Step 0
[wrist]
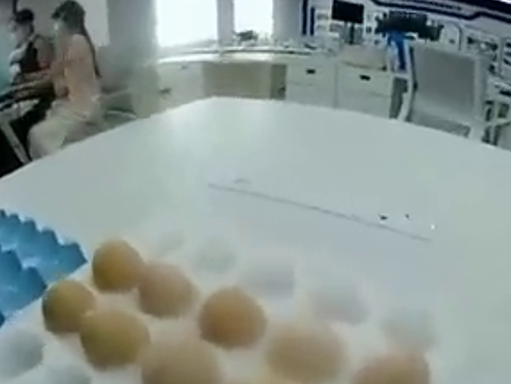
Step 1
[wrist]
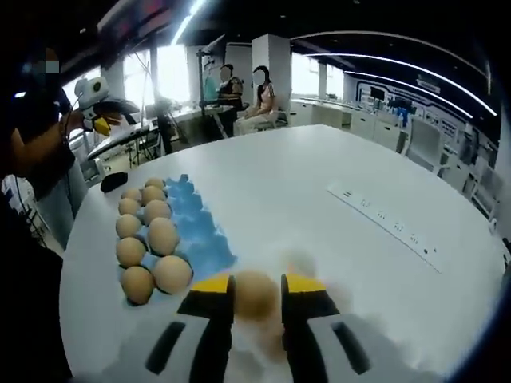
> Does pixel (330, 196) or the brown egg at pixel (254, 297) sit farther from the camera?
pixel (330, 196)
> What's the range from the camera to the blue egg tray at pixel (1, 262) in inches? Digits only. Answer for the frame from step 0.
11.8
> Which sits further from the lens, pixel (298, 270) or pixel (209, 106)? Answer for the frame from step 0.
pixel (209, 106)
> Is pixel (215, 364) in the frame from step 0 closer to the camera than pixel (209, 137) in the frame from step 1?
yes
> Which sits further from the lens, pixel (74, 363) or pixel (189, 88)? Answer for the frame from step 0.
pixel (189, 88)
